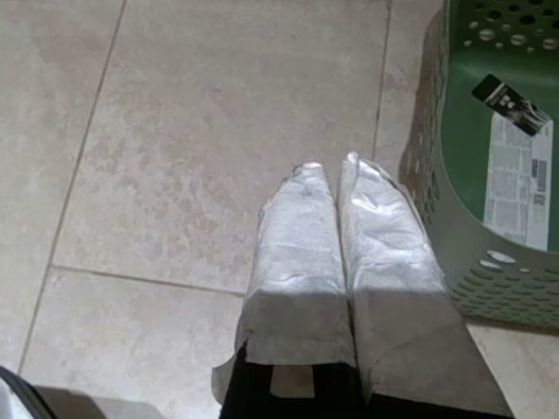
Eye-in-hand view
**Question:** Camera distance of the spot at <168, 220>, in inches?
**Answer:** 30.2 in.

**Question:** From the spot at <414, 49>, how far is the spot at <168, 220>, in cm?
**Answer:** Somewhere around 36.8 cm.

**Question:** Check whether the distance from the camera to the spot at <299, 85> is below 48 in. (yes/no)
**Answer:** Yes

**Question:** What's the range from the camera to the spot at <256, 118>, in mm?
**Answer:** 815 mm.

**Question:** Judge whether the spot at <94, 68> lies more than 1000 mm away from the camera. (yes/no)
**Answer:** No

